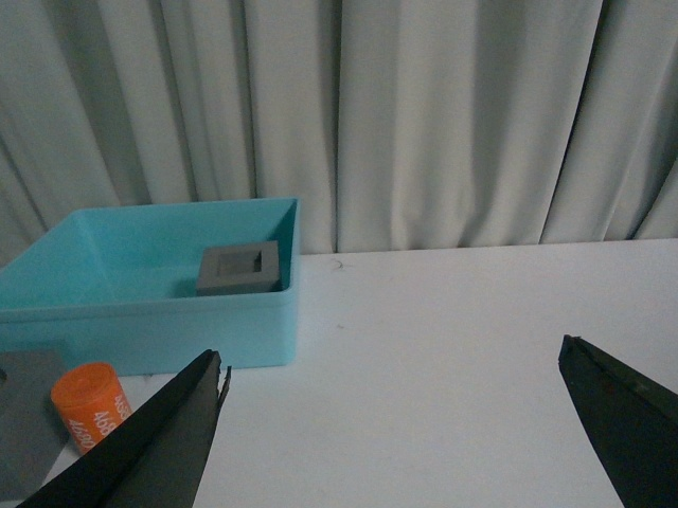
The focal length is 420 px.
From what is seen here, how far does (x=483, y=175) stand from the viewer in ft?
1.995

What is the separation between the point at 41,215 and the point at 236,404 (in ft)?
1.418

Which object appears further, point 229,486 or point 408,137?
point 408,137

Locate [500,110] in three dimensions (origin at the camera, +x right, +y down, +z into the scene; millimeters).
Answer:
(211, -195, 550)

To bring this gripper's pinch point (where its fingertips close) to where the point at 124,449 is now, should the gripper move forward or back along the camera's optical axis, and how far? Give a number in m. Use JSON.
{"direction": "back", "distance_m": 0.028}

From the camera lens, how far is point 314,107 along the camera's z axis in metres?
0.540

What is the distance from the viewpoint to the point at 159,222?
59.9 centimetres

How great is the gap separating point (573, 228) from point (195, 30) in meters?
0.592

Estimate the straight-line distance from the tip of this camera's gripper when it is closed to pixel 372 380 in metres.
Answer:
0.355

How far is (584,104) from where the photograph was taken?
0.540 metres

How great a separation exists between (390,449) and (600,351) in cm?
31.9

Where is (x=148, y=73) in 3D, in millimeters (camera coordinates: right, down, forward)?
(-229, -224, 503)

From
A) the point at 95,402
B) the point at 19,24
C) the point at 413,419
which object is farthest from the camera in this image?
the point at 19,24

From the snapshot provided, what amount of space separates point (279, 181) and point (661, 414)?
1.814ft

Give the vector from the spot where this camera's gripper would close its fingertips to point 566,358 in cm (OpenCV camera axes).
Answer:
(4.4, 0.0, -0.5)

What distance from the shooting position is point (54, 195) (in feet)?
1.924

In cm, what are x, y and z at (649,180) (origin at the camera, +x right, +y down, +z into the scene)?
(45.6, -11.6, 61.4)

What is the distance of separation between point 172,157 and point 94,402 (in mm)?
349

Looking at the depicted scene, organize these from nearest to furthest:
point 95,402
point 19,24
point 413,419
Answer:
1. point 95,402
2. point 413,419
3. point 19,24

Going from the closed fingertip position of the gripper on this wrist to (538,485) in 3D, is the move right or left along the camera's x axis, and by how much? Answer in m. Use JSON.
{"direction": "right", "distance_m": 0.153}

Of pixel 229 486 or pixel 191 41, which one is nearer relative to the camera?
pixel 229 486

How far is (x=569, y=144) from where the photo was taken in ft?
1.897

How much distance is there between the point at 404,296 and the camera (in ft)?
1.842

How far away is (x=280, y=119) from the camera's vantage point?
53.9 centimetres

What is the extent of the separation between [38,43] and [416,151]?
1.568ft

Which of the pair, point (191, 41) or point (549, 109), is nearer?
point (191, 41)

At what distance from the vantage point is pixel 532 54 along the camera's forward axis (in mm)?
502
